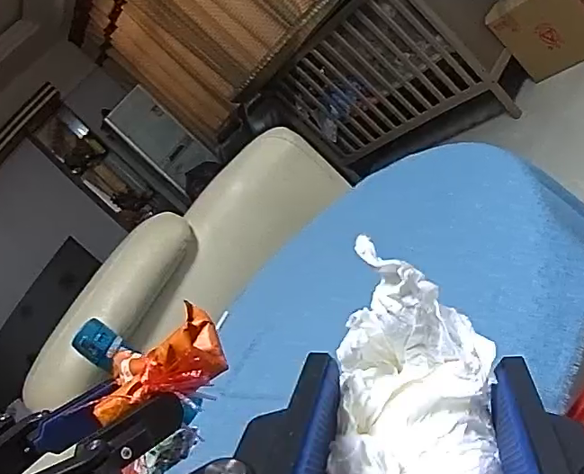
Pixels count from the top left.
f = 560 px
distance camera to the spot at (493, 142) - 7 ft.
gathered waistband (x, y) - Gathered waistband not visible.
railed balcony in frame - No.
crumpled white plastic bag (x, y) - (414, 442)
